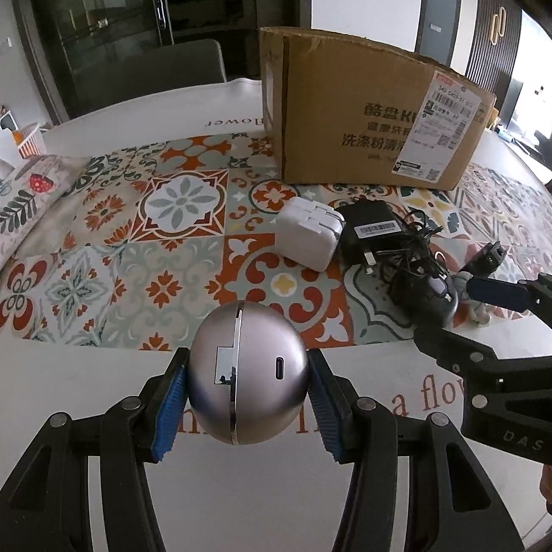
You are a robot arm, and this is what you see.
How wide does the silver ball at 247,368 measure?

4.9 cm

How far away does the silver ball at 247,368 sit from the point where this was shot?

9.5 cm

What distance is there between the cardboard box at 353,110 and the silver ball at 247,368?

20.8 cm

